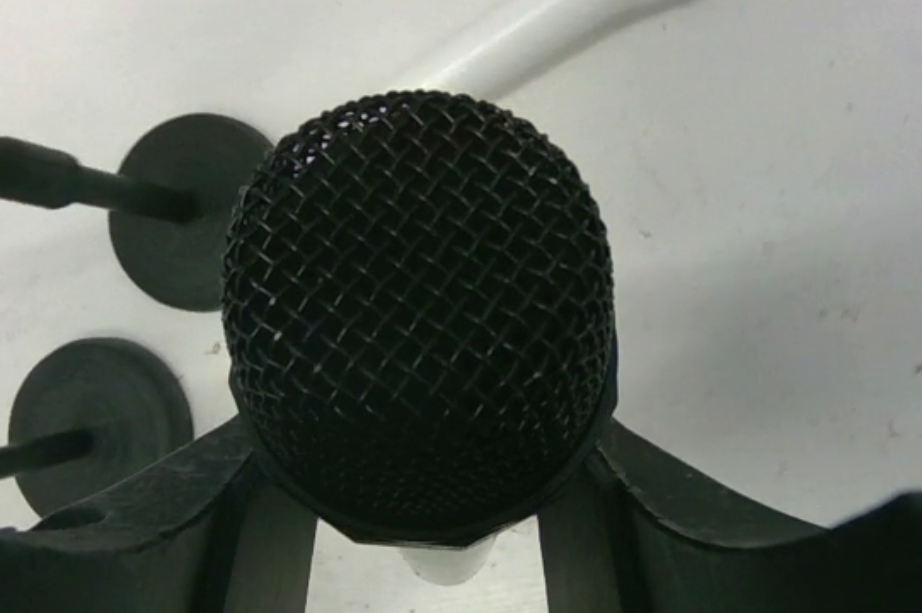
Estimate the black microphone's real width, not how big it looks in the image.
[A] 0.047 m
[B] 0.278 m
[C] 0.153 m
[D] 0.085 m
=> [A] 0.047 m
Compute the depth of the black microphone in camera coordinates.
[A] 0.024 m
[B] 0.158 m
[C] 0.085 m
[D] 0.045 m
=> [C] 0.085 m
